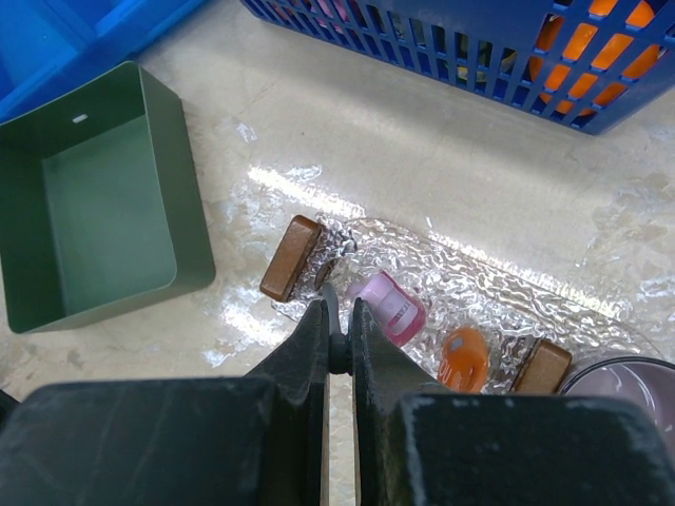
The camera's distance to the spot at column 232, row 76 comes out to 16 inches.
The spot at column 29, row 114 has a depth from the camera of 15 inches.
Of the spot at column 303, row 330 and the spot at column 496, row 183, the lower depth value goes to the spot at column 303, row 330.
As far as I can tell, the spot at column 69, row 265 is 17 inches from the camera.
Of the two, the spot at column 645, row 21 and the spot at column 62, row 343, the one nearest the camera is the spot at column 645, row 21.
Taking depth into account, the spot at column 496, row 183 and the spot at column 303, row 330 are 10 inches apart.
